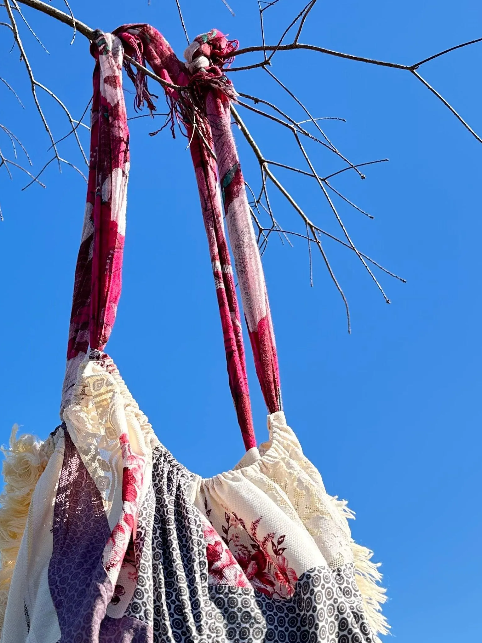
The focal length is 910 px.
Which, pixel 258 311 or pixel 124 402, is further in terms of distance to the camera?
pixel 258 311

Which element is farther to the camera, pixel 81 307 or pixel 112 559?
pixel 81 307

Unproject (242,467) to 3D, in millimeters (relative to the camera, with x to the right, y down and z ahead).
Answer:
(1, 221, 1377)

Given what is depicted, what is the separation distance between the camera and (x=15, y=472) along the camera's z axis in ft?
4.11

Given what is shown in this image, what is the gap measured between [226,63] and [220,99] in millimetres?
85

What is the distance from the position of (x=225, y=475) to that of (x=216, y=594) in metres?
0.21

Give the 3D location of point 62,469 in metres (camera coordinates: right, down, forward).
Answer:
(-0.25, 0.20, 1.23)

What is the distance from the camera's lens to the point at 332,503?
4.54 feet

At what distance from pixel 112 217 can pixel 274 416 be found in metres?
0.40

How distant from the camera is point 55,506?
1199 millimetres

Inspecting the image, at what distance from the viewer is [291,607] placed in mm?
1195

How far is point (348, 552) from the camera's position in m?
1.32

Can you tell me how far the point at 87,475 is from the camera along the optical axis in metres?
1.22

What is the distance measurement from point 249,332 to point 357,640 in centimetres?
49

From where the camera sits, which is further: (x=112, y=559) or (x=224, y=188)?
(x=224, y=188)

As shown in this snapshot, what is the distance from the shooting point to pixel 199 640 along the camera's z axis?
1.07 metres

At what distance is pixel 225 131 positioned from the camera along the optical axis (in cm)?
158

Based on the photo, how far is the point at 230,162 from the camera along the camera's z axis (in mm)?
1556

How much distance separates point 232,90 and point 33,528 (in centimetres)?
86

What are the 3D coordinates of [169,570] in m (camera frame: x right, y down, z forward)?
(-0.09, 0.31, 1.13)

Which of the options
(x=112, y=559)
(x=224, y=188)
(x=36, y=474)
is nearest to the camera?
(x=112, y=559)

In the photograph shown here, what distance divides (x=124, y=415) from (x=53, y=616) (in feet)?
0.89

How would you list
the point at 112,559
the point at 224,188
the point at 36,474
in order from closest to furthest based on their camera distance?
the point at 112,559
the point at 36,474
the point at 224,188
